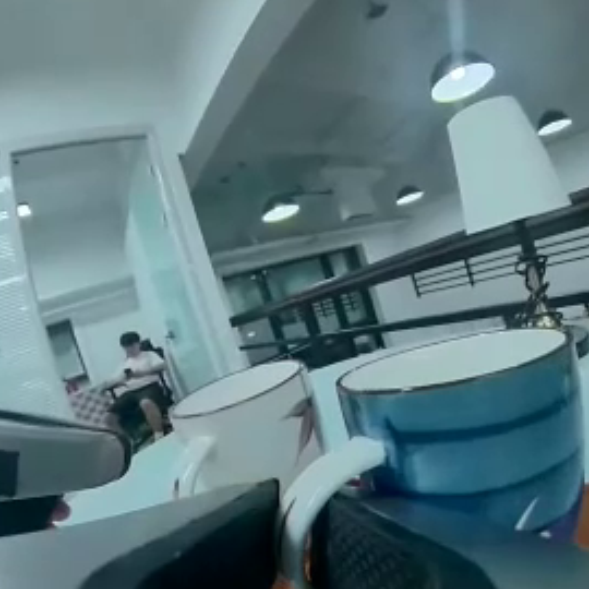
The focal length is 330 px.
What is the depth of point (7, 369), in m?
1.44
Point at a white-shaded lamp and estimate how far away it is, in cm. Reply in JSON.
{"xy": [509, 179], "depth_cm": 36.9}
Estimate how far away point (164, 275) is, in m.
2.34
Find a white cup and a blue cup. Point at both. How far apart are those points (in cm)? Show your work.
White cup: at (247, 428), depth ≈ 13.9 cm
Blue cup: at (470, 424), depth ≈ 8.5 cm
Gap across the image ≈ 7.3 cm
Depth gap = 13.9 - 8.5 = 5.4 cm
Total distance = √(gap across the image² + depth gap²) = √(7.3² + 5.4²) = 9.1 cm
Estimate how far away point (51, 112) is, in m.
1.57
